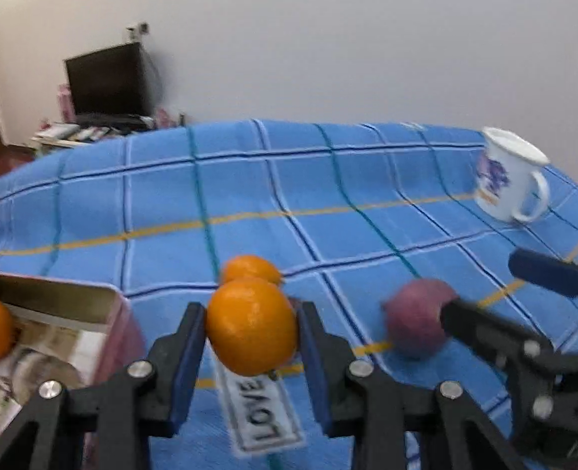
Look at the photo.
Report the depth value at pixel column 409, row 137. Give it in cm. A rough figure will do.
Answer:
38
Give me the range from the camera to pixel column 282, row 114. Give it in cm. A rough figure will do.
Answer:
136
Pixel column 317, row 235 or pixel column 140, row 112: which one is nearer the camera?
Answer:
pixel column 317, row 235
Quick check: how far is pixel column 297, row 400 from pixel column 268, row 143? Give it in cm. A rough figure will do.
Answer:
27
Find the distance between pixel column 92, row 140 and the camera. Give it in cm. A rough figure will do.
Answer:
144
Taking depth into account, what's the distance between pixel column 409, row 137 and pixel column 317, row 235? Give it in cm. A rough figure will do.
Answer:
22
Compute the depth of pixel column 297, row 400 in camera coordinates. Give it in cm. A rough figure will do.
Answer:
15
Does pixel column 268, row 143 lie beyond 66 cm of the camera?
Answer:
No.
